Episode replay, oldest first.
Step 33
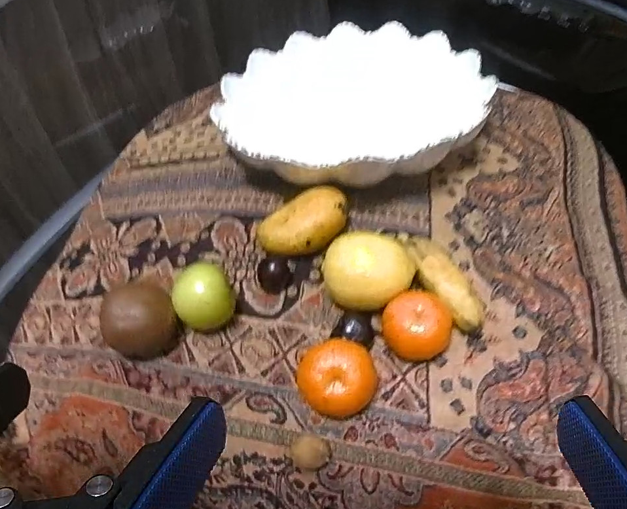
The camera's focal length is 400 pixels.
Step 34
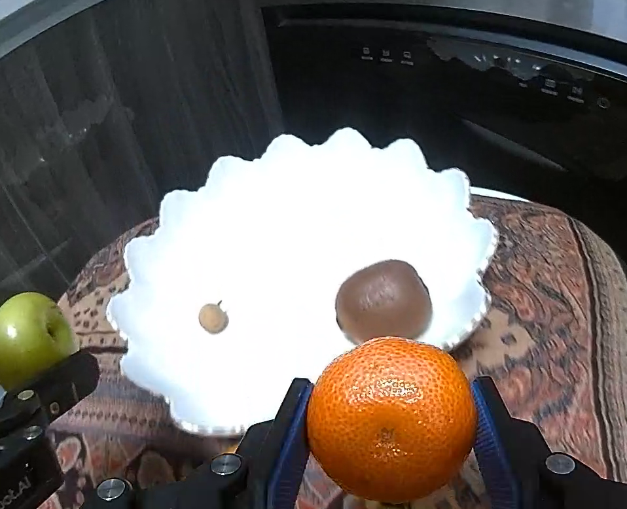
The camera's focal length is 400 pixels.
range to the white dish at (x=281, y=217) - 37.7 centimeters
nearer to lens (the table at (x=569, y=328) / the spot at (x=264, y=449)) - The spot at (x=264, y=449)
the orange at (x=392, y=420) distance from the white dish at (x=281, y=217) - 30.2 centimeters
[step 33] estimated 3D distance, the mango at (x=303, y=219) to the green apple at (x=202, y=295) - 9.7 centimeters
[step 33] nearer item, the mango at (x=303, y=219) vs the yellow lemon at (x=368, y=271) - The yellow lemon
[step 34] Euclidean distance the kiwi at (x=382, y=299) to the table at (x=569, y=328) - 14.6 centimeters
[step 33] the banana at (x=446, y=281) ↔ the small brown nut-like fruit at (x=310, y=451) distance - 14.5 centimeters
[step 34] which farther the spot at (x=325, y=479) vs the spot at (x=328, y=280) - The spot at (x=328, y=280)
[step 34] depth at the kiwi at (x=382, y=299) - 25.1 centimeters
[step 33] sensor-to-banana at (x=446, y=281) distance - 26.7 centimeters
